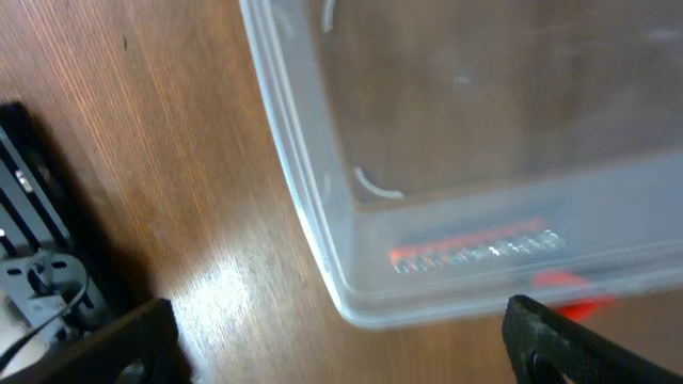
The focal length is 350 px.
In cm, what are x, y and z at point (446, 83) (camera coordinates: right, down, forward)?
(6.6, -6.9, 21.9)

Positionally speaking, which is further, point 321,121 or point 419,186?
point 419,186

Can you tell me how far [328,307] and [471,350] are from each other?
144mm

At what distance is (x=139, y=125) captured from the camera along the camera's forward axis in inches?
9.01

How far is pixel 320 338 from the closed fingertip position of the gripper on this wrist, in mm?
242

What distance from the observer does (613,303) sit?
0.982ft

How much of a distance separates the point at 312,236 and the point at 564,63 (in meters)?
0.205

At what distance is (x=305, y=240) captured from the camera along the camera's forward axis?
269mm

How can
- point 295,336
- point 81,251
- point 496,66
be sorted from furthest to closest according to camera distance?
1. point 295,336
2. point 81,251
3. point 496,66

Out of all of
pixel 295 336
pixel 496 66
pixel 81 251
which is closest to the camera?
pixel 496 66

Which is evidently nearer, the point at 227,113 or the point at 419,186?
the point at 227,113

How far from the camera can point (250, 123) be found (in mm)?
229

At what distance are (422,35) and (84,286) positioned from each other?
0.294 m

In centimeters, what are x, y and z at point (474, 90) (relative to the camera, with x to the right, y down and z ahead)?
(8.4, -6.5, 22.0)

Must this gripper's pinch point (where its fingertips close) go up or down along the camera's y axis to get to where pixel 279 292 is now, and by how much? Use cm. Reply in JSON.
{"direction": "down", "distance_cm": 5.1}

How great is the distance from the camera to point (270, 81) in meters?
0.218

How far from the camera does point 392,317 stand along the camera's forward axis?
30.4 centimetres

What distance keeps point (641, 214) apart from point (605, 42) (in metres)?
0.139

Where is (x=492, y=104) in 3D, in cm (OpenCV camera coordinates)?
(9.7, -5.8, 22.4)

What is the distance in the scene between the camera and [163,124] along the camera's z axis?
22.9cm

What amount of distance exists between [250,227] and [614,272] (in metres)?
0.299

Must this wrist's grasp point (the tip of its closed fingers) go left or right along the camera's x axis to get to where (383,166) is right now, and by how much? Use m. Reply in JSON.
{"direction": "right", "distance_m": 0.030}

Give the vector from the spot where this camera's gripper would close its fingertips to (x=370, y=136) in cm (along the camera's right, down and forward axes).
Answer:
(2.0, -7.2, 13.8)

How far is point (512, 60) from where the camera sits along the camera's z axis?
21.3cm

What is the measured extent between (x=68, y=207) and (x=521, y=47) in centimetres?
32.2

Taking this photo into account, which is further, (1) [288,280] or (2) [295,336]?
(2) [295,336]

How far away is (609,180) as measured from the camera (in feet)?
0.815
